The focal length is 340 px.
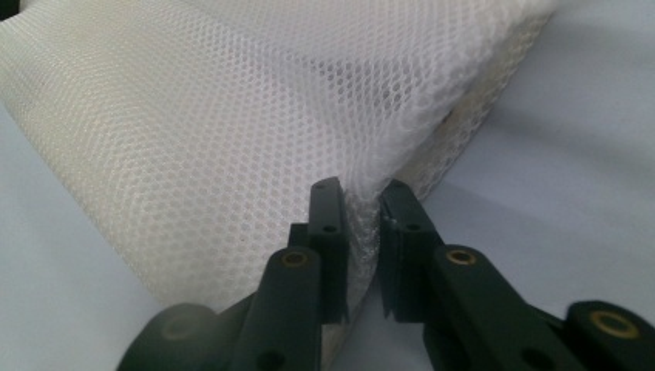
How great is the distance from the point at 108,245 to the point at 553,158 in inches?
7.24

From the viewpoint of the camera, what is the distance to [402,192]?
91mm

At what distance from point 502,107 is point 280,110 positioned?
0.088 metres

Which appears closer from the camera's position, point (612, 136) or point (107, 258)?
point (612, 136)

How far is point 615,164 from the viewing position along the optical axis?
0.103 metres

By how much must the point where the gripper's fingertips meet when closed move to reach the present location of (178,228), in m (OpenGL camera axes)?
(-0.063, -0.009, -0.009)

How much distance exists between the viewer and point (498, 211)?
10.9 cm

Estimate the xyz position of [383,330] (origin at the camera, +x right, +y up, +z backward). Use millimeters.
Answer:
(17, -44, -101)

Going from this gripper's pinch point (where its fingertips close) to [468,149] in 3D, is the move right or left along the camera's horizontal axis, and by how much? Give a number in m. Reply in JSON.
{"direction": "right", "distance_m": 0.034}

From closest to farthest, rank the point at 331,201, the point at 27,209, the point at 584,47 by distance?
the point at 331,201
the point at 584,47
the point at 27,209

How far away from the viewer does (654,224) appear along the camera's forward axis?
0.094 metres

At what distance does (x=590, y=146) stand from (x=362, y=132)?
74mm

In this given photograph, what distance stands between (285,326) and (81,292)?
14.2 cm

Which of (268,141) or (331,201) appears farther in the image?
(268,141)

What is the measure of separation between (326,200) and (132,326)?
10.2 cm

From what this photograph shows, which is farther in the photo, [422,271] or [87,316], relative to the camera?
[87,316]

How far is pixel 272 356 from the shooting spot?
4.7 centimetres

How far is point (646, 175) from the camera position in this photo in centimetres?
10.0

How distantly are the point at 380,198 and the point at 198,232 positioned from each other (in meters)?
0.066

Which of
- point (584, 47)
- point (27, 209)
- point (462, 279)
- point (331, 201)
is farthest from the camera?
point (27, 209)

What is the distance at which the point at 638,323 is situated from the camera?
52 millimetres

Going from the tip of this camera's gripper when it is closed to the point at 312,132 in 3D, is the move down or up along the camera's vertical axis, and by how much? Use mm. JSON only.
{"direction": "up", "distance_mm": 27}

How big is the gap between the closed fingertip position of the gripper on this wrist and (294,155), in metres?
0.033

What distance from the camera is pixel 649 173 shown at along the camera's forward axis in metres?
0.099

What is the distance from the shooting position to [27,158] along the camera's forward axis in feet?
0.660

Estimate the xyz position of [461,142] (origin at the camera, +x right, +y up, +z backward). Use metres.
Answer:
(0.041, 0.013, -0.102)

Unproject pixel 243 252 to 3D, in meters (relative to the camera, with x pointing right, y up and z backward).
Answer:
(-0.027, -0.022, -0.110)
